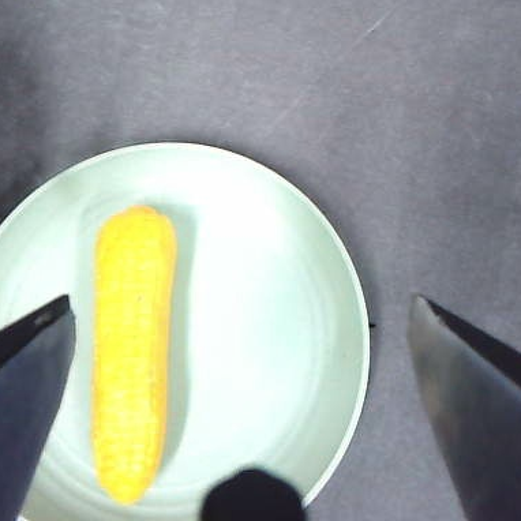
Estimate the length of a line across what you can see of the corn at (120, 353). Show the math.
True size ≈ 3.5 cm
Edge pixels: (92, 352), (167, 357)
Apparent size = √((167 - 92)² + (357 - 352)²) = 75 px
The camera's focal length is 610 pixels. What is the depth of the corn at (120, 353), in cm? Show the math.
Depth = focal length × true size / apparent size = 610 × 3.5 / 75 = 28.5 cm
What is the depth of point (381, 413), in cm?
31.1
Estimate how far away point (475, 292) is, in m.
0.329
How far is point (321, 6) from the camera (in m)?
0.385
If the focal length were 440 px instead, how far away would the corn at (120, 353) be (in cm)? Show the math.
Depth = focal length × true size / apparent size = 440 × 3.5 / 75 = 20.5 cm
